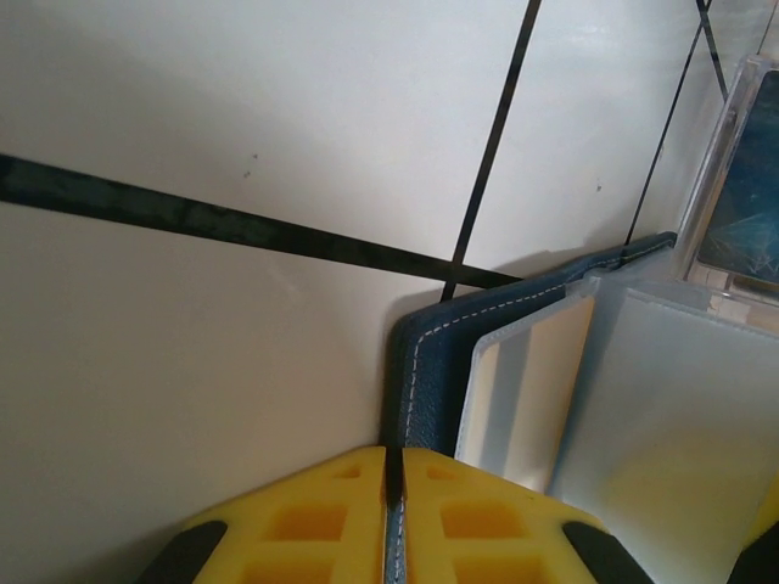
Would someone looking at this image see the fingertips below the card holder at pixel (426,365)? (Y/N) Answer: Y.
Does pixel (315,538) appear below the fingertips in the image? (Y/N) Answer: Y.
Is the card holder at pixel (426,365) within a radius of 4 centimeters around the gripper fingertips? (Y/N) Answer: Y.
